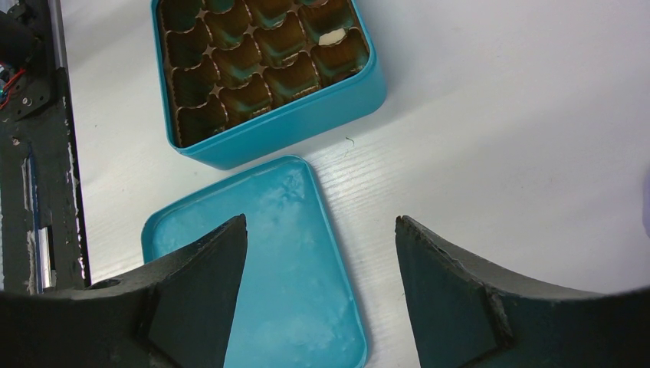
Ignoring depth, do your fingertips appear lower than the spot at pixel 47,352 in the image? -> no
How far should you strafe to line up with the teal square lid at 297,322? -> left 0.020m
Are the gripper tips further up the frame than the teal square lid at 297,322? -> yes
